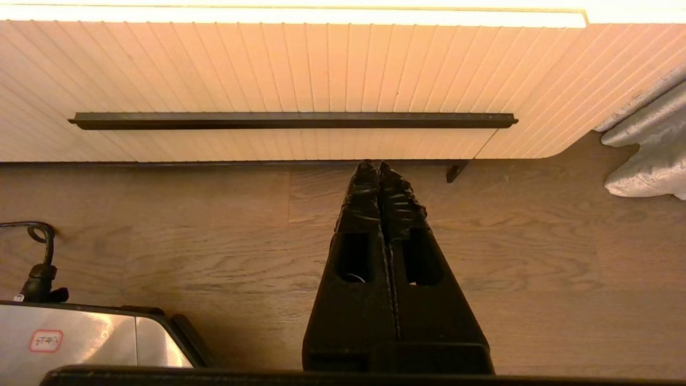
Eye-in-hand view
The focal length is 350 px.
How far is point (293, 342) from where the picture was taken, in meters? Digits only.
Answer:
0.615
